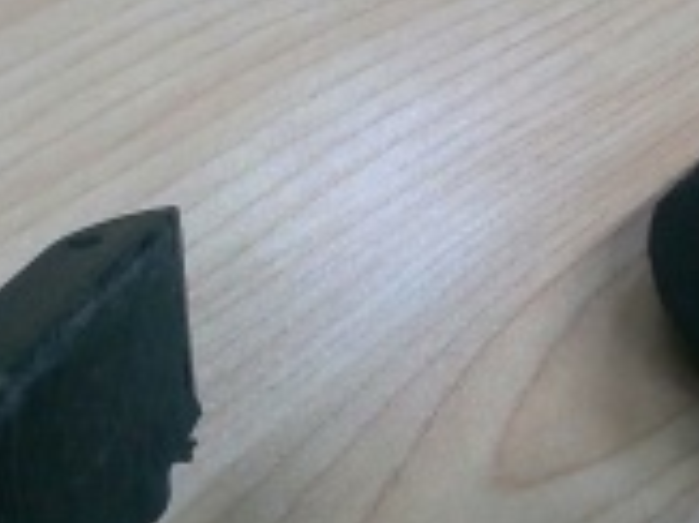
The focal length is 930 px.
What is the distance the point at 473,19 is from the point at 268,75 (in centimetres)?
4.1

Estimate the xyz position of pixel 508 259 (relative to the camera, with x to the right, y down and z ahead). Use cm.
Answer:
(2.5, 0.0, 14.1)

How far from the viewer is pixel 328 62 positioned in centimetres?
15.9

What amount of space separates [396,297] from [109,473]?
0.202 ft

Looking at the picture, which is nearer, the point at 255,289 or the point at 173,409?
the point at 173,409

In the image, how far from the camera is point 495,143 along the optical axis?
15.4cm

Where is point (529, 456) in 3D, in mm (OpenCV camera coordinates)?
(24, 26, 123)

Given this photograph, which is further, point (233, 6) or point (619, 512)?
point (233, 6)

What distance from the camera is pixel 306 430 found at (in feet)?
0.401

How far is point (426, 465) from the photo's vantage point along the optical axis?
0.121 m

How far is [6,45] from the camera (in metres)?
0.152

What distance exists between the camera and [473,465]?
0.122m

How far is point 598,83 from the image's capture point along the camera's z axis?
165 millimetres

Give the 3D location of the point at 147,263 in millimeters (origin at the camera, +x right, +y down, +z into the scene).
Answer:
(-18, 0, 88)

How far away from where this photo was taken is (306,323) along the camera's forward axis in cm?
13.1

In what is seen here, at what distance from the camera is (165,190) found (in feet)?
0.461

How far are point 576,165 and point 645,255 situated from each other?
20mm

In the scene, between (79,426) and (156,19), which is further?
(156,19)

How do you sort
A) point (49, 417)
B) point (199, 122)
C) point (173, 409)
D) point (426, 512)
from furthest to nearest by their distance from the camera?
point (199, 122)
point (426, 512)
point (173, 409)
point (49, 417)

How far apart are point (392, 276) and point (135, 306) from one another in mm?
57

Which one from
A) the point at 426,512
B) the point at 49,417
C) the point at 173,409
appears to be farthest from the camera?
the point at 426,512

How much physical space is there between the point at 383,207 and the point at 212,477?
1.91 inches

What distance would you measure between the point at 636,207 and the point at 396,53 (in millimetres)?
50
